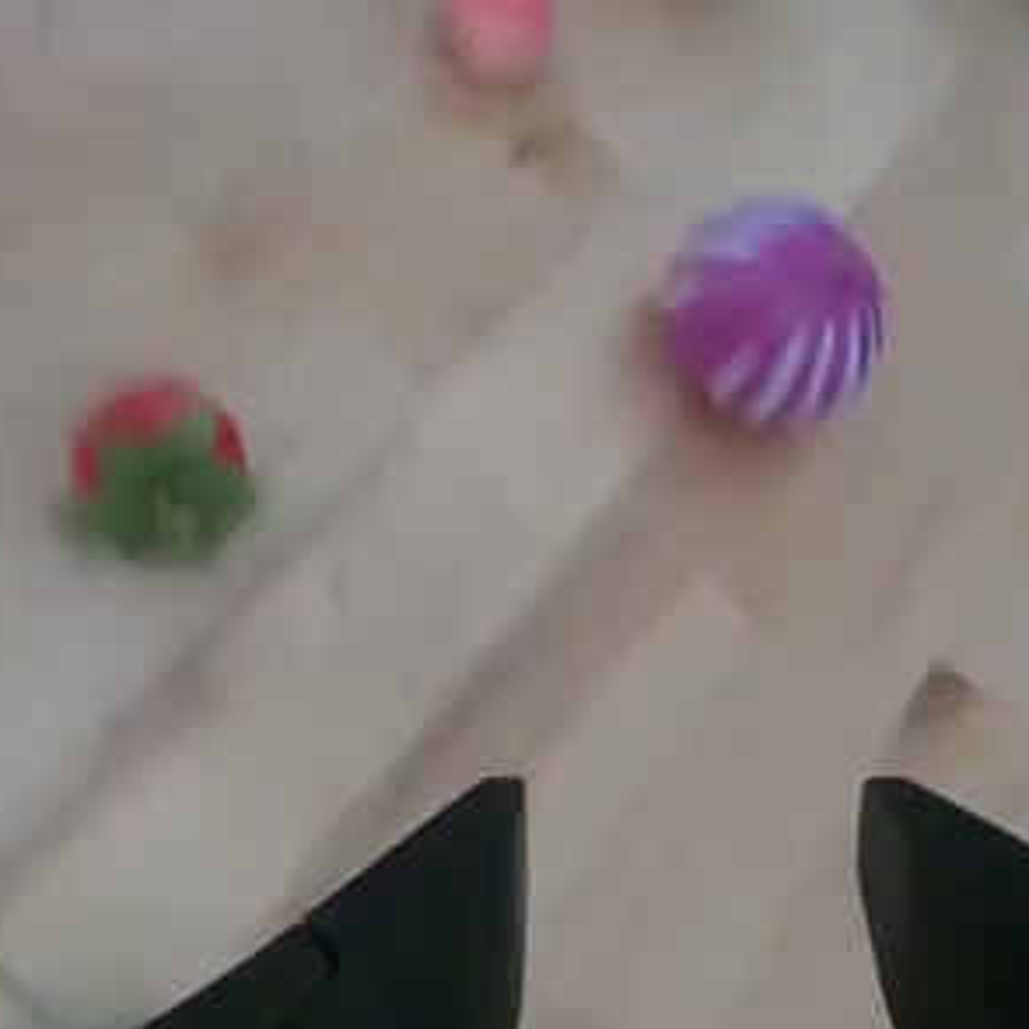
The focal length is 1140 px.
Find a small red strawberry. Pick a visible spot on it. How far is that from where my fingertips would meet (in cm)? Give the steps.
Where the fingertips would meet: at (706, 837), depth ≈ 11.0 cm
Small red strawberry: at (159, 460), depth ≈ 20.4 cm
Ahead = object depth − fingertip depth = 20.4 − 11.0 = 9.4 cm
Right of the fingertips ≈ -9.0 cm
Down from the fingertips ≈ -5.1 cm
Straight-line distance = √(ahead² + right² + down²) = √(9.4² + (-9.0)² + (-5.1)²) = 14.0 cm
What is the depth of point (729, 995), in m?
0.255
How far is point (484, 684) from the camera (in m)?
0.250
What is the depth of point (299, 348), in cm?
25.2
